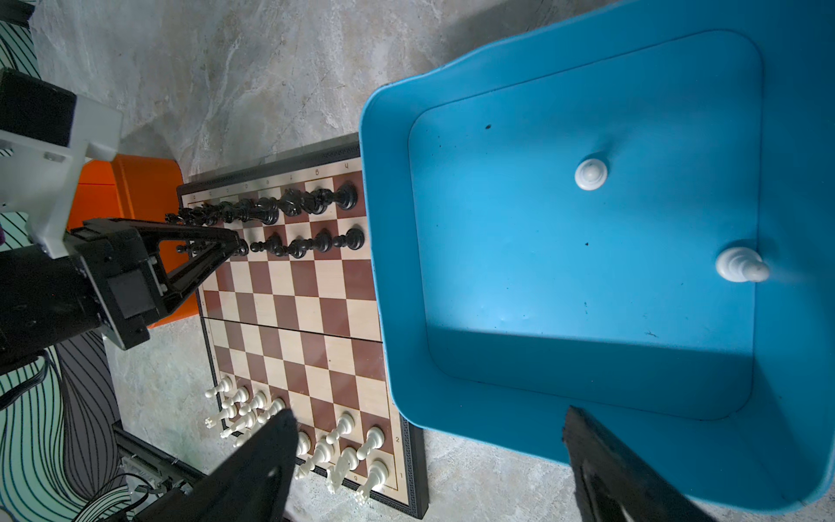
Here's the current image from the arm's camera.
1. Which side of the blue tray located at (555,296) do I nudge, left or right, so it ends up farther from the middle of the image?
Left
2. If the camera panned left, would the blue tray located at (555,296)'s distance from the centre of the view grow?
Yes
